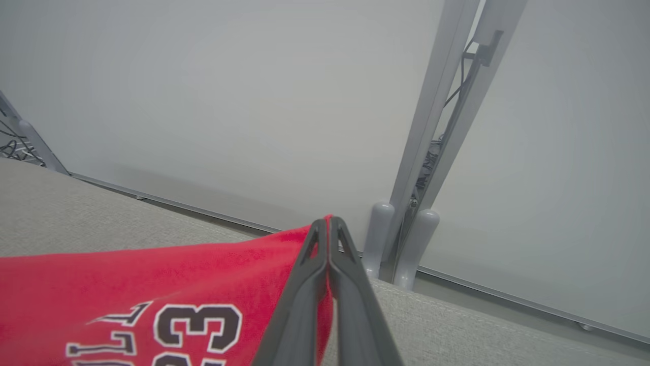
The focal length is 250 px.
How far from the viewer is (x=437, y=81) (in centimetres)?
27.4

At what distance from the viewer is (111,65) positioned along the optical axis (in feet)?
1.312

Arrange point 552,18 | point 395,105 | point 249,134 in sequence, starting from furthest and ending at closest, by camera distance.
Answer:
point 249,134
point 395,105
point 552,18

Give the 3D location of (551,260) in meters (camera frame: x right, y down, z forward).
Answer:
(0.338, 0.116, 0.358)

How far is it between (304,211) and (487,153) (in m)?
0.302

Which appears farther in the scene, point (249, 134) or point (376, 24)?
point (249, 134)

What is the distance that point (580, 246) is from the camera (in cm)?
32.7

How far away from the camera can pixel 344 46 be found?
28.0 cm

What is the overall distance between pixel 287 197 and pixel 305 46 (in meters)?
0.258

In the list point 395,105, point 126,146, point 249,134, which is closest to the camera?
point 395,105

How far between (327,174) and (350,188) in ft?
0.145

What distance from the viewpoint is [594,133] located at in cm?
24.7

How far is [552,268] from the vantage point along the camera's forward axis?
0.366m

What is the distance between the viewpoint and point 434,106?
29.1cm

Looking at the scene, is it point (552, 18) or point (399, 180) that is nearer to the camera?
point (552, 18)

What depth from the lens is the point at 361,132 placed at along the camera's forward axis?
339 mm

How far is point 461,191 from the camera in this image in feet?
1.143

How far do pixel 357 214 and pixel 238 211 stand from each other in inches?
10.07

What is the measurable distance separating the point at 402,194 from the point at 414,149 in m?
0.084

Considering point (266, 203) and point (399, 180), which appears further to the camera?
point (266, 203)

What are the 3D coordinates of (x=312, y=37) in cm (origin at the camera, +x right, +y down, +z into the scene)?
(-1.3, -16.6, 28.5)

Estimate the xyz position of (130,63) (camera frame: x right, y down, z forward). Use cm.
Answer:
(-30.5, -18.7, 38.5)

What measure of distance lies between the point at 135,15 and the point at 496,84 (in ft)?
1.534
